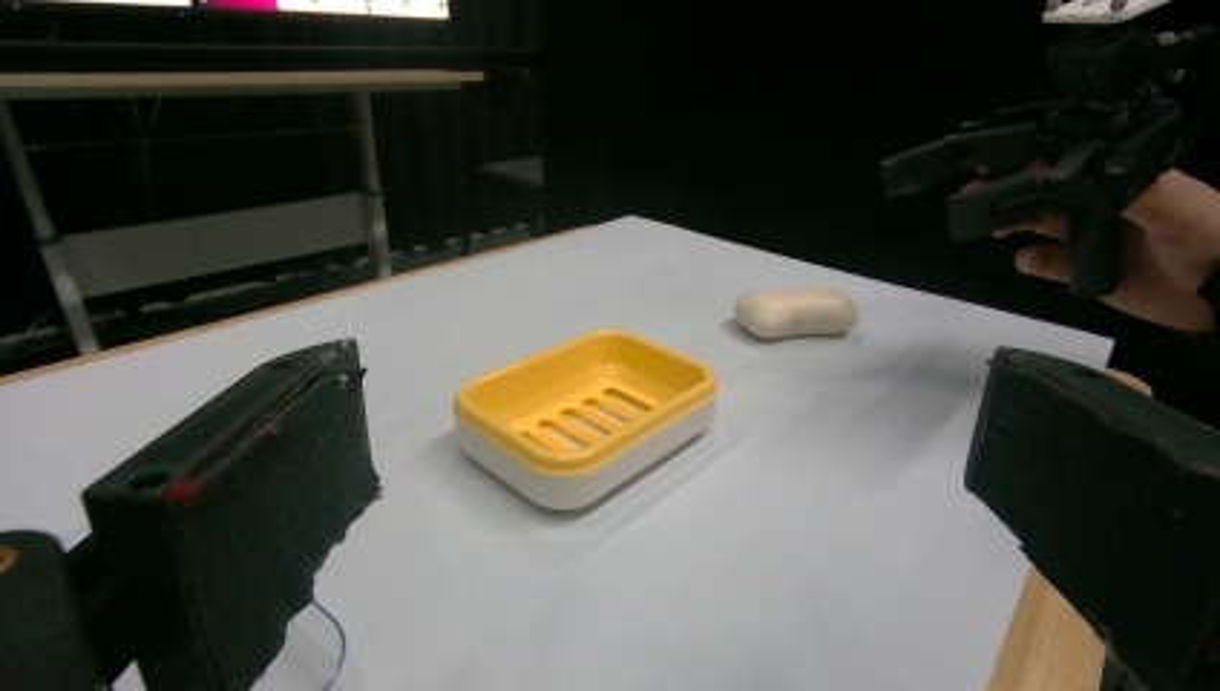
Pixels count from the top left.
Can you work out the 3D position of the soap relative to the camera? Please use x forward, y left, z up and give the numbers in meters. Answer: (0.471, -0.140, 0.025)
